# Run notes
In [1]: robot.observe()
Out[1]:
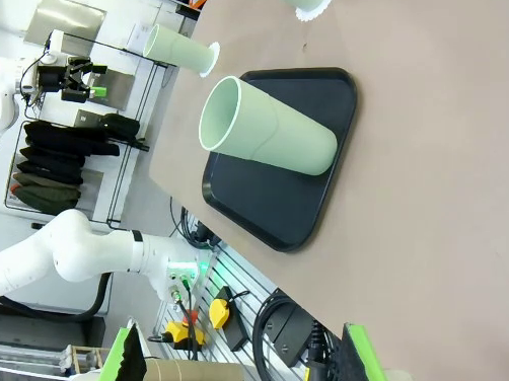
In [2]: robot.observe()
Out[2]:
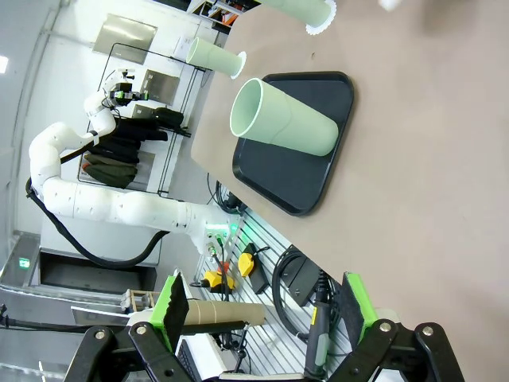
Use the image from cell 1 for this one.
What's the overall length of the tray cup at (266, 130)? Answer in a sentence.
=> In real life, the tray cup at (266, 130) is about 164 millimeters long.
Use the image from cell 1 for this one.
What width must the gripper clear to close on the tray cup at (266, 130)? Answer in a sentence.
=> A gripper closing on the tray cup at (266, 130) needs an opening of about 70 millimeters.
